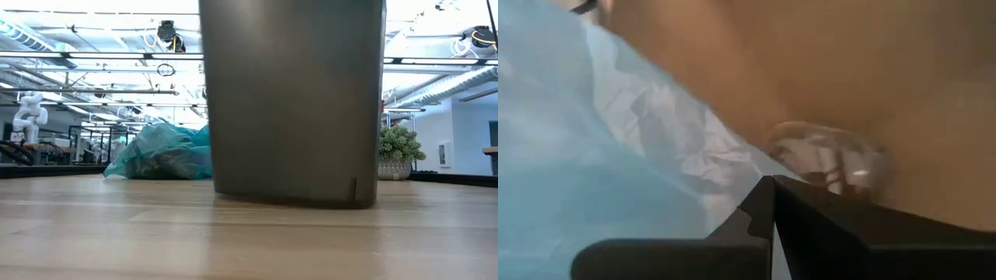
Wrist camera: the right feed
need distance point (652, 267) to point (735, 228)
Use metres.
My estimate is 0.026 metres.
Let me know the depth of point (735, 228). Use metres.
Point (735, 228) sits about 0.059 metres away.
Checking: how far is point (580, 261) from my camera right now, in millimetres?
Maybe 36 millimetres.
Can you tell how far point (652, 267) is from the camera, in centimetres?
Close to 3.5 centimetres.
